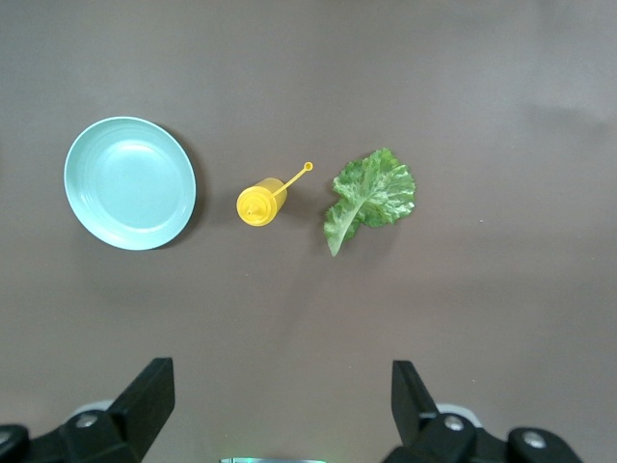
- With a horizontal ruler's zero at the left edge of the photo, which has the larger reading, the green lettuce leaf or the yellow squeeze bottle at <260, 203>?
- the green lettuce leaf
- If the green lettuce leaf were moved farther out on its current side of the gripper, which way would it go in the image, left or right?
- right
